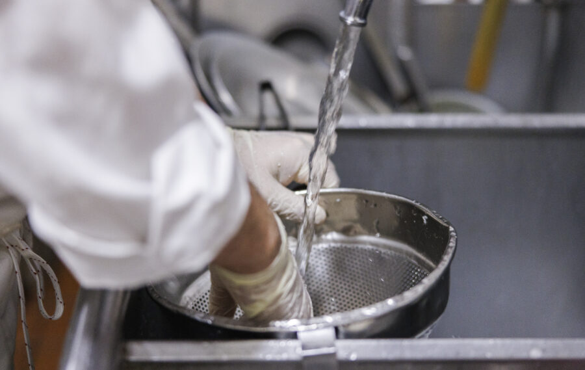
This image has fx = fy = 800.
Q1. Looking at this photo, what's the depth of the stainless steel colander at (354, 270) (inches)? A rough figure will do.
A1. 34 inches.

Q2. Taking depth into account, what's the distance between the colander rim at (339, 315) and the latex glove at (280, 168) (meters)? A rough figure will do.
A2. 0.25 meters.

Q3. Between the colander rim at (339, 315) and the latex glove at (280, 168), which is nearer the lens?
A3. The colander rim.

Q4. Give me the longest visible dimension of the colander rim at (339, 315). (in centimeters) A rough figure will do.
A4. 24 centimeters.

